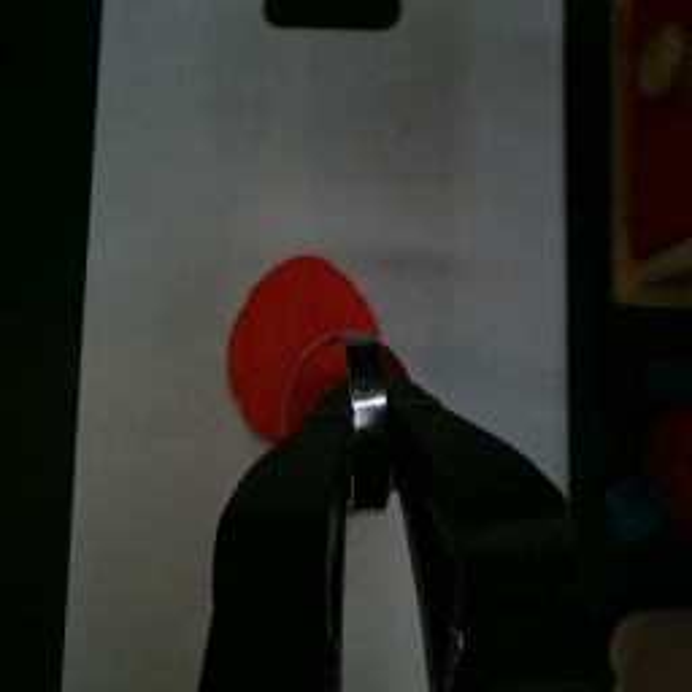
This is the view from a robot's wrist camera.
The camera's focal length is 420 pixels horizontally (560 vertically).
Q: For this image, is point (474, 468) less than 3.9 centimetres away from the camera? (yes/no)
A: no
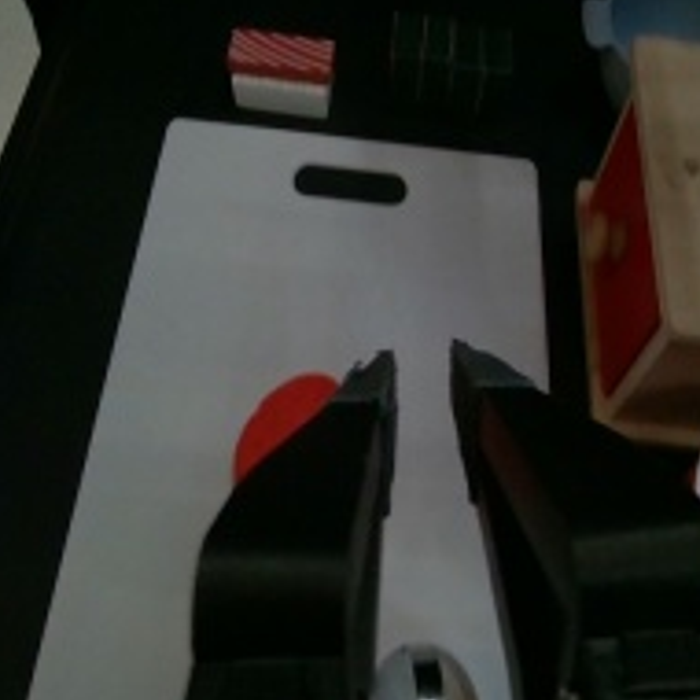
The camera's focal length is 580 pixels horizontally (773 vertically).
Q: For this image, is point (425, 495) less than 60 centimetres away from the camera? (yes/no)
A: yes
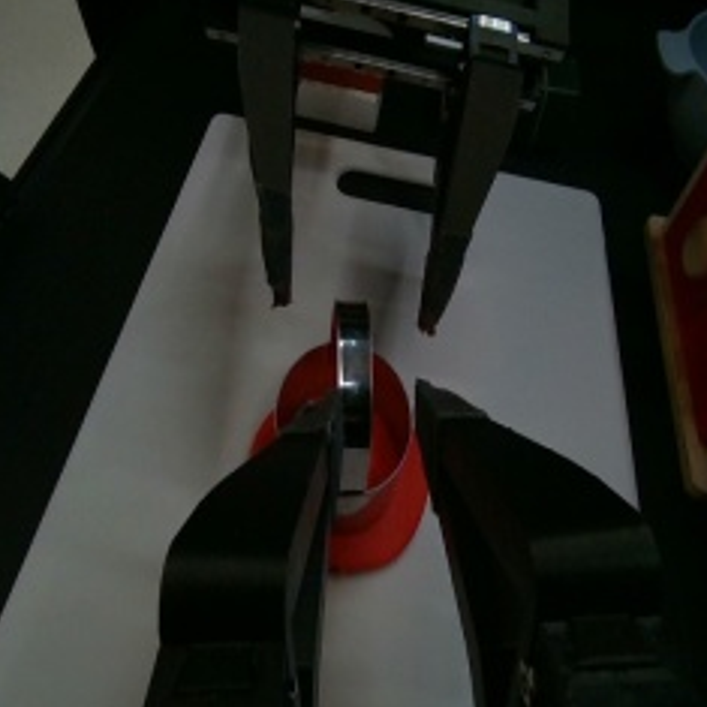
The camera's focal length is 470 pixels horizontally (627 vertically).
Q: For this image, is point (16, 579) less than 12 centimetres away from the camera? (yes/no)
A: no
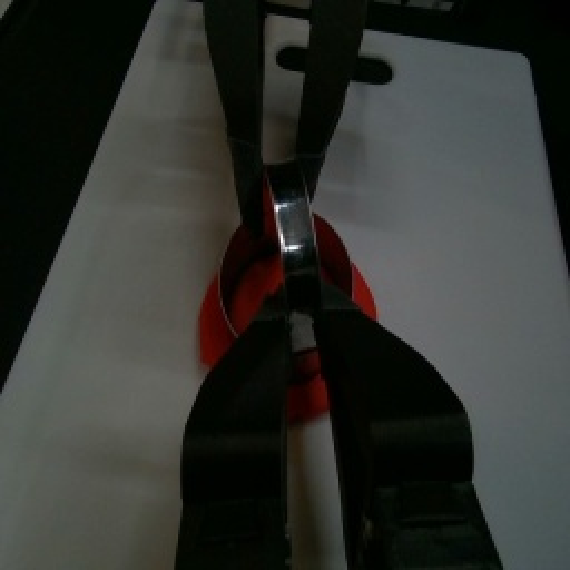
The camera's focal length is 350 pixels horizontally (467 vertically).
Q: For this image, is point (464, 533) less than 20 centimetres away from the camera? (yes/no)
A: yes
